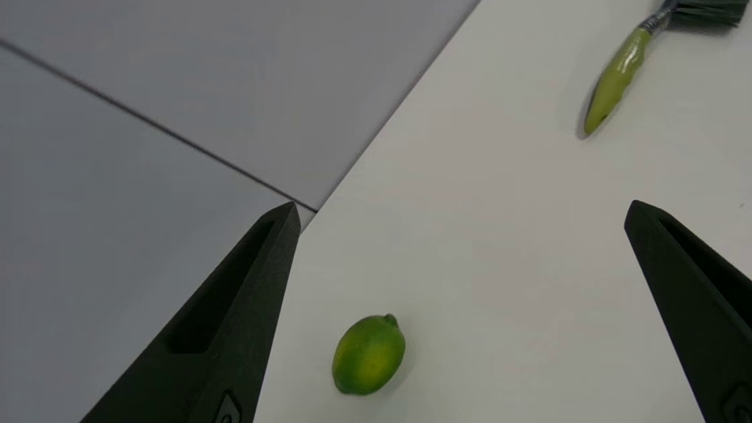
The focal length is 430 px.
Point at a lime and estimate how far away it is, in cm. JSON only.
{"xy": [369, 354], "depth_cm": 41.6}
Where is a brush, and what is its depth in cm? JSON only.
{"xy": [627, 68], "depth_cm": 43.4}
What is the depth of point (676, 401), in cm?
36.5
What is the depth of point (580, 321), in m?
0.413
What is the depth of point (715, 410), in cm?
8.5
